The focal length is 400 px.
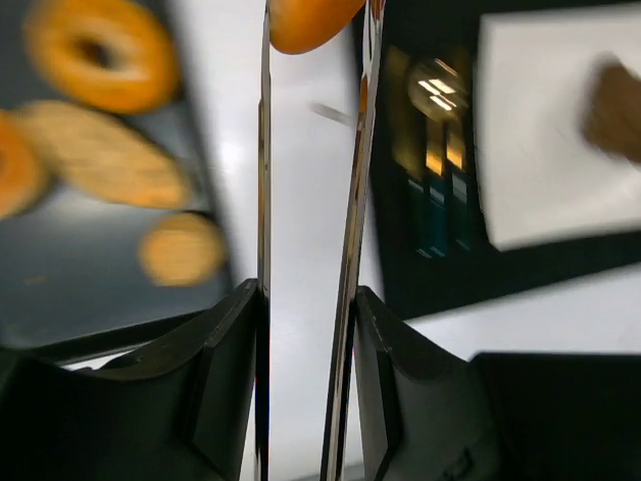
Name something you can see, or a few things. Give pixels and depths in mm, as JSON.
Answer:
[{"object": "cutlery", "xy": [435, 150], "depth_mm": 387}]

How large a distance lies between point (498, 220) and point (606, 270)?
163 mm

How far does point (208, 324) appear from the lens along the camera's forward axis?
0.101 metres

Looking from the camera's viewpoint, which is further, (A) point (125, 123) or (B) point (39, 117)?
(A) point (125, 123)

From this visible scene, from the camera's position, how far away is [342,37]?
36.1cm

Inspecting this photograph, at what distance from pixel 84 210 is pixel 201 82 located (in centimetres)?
15.5

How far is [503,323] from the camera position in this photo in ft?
1.479

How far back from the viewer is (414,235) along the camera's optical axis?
400mm

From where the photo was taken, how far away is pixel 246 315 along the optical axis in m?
0.113

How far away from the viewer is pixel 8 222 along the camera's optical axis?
34.7 centimetres

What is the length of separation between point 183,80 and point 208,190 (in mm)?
97

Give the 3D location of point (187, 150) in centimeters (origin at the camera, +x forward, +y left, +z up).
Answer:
(35.8, 11.9, 8.0)

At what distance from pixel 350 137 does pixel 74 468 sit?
36.9 centimetres

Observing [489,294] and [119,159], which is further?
[489,294]

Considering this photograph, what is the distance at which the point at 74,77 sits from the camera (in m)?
0.301

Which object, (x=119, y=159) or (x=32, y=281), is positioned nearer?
(x=119, y=159)

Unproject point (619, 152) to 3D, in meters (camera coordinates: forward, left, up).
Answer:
(0.369, -0.278, 0.082)

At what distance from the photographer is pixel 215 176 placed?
0.370 meters
